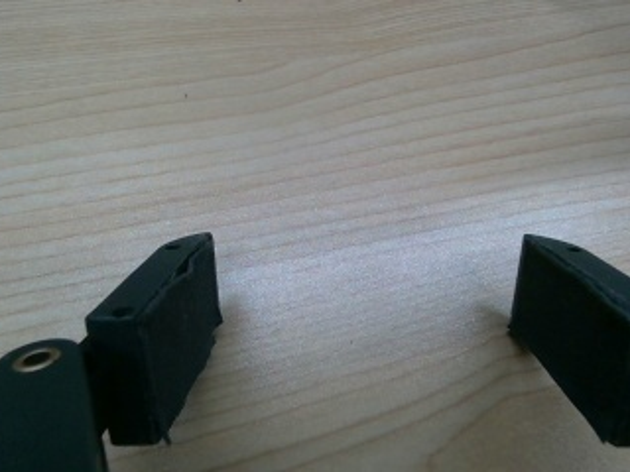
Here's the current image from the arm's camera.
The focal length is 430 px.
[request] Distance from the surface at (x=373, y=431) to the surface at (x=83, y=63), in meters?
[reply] approximately 0.152 meters
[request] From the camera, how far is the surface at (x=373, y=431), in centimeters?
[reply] approximately 9.3 centimeters
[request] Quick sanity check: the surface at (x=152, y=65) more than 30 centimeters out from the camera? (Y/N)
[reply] N
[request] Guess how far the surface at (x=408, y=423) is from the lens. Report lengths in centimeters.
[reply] approximately 9.3 centimeters
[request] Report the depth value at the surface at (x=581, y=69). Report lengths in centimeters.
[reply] approximately 14.8 centimeters
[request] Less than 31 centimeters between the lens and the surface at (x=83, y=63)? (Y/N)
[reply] Y
